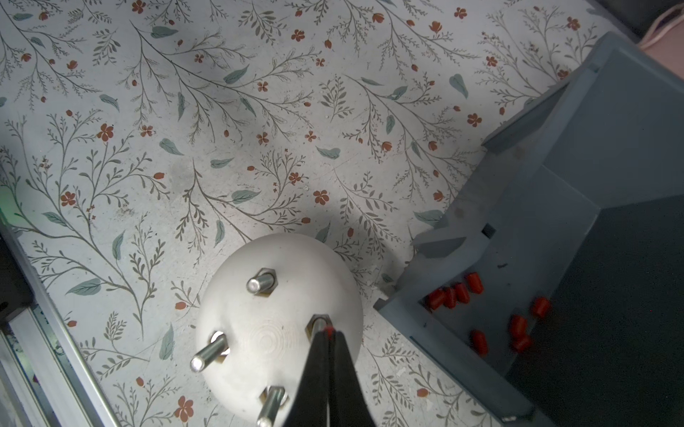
the grey bin at (592, 148) depth value - 23.1cm.
the surface at (253, 62) depth value - 29.2cm.
the surface at (85, 20) depth value - 29.9cm.
the surface at (133, 152) depth value - 26.8cm.
the surface at (272, 370) depth value - 12.1cm.
